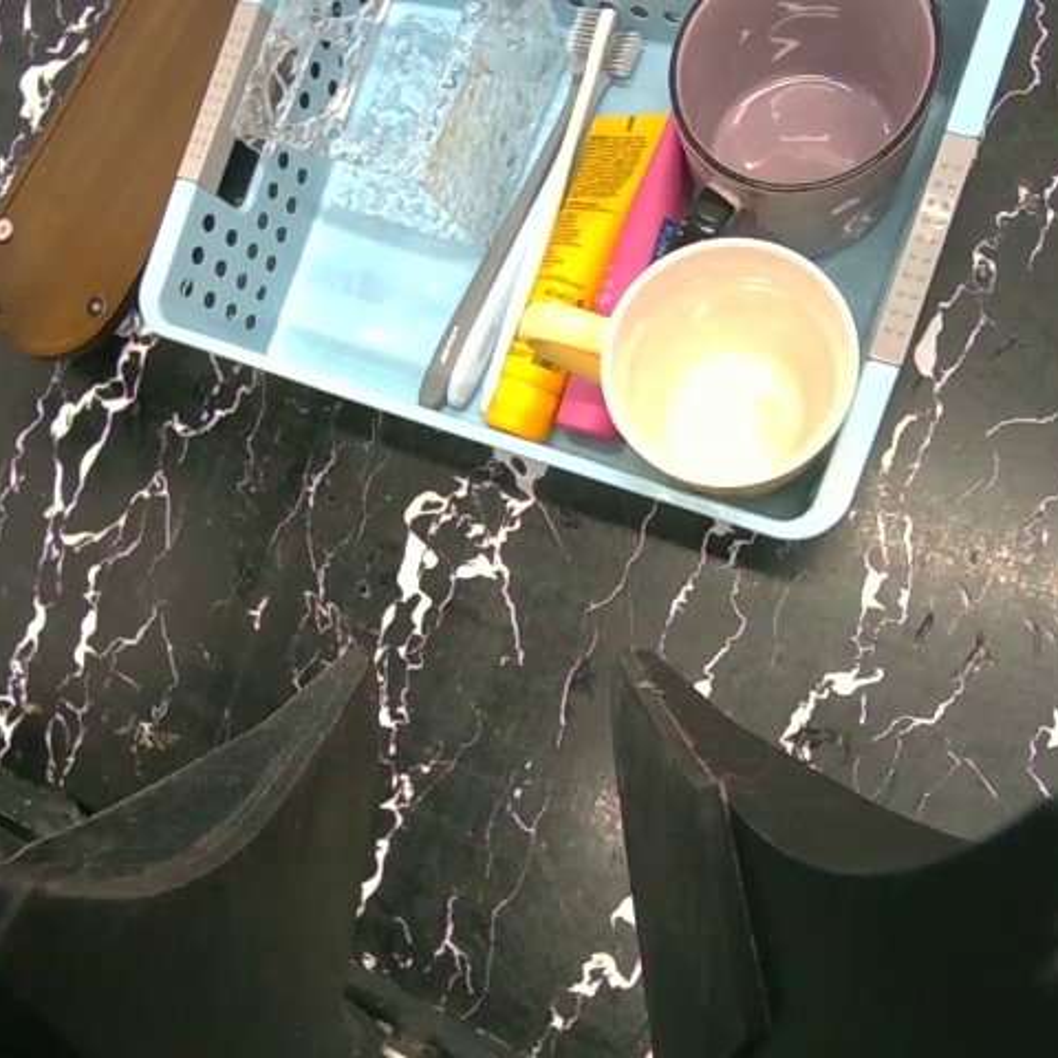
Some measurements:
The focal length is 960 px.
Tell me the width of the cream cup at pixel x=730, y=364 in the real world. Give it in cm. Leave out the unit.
8.0
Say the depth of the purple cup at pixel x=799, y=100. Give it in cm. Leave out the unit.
39.5
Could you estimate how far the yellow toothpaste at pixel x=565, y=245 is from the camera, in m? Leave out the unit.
0.407
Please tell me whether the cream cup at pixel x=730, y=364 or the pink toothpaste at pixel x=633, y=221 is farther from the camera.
pink toothpaste
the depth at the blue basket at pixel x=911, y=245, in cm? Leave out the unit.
31.0
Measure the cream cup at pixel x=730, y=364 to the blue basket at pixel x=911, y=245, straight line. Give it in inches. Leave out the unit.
2.8
